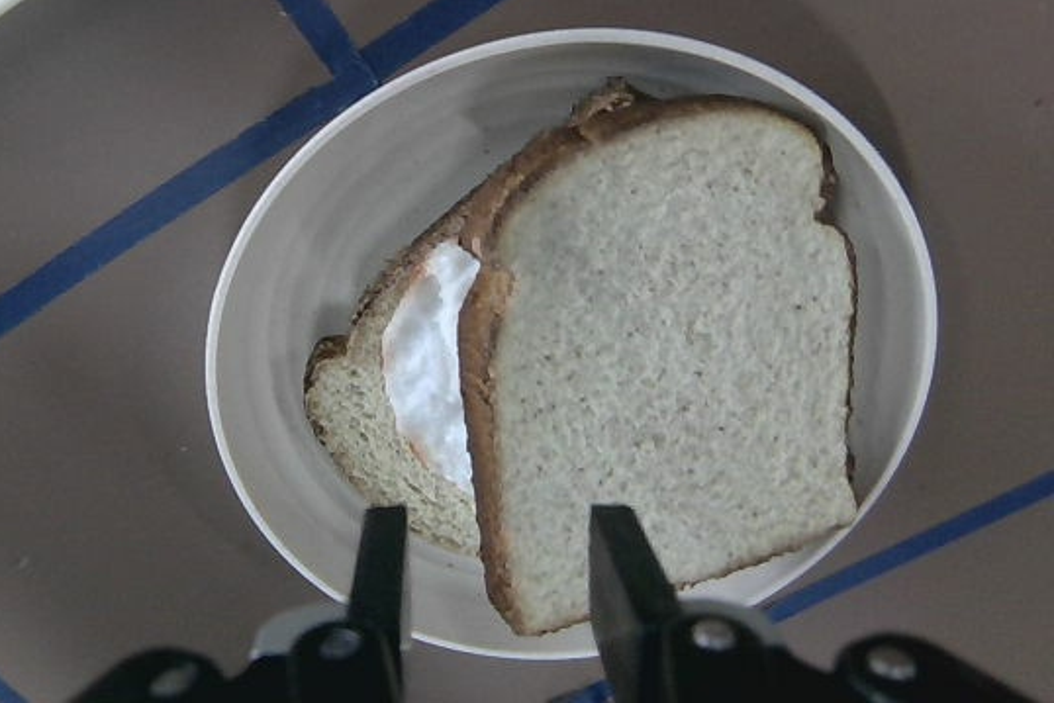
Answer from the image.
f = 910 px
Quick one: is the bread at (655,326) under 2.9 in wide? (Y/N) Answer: N.
